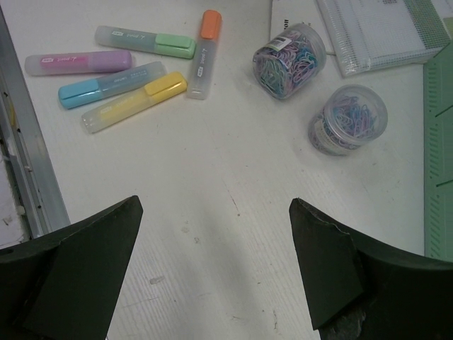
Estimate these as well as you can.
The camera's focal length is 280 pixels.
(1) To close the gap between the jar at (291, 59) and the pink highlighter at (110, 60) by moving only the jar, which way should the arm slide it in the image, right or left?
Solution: Left
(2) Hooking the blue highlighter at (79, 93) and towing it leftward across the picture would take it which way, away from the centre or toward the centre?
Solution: Away from the centre
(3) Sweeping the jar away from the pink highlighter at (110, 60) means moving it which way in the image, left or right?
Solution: Right
